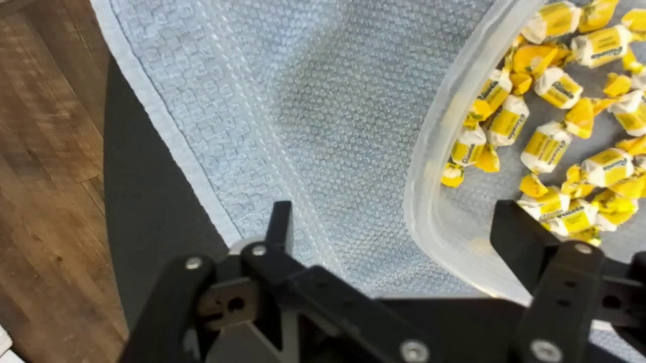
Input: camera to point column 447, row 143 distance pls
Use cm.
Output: The camera is 16.0 cm from point column 447, row 143.
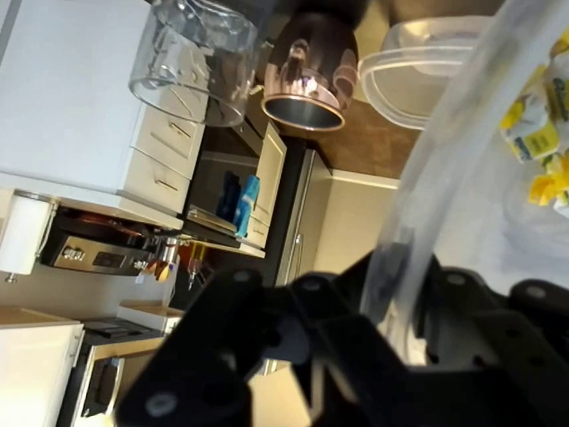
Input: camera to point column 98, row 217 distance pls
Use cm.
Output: The camera is 224.8 cm from point column 98, row 217.
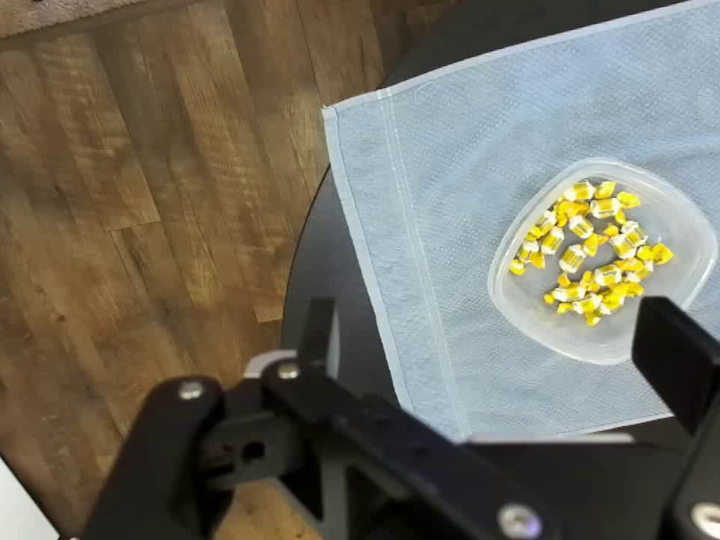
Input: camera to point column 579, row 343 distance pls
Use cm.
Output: The camera is 54.3 cm from point column 579, row 343.
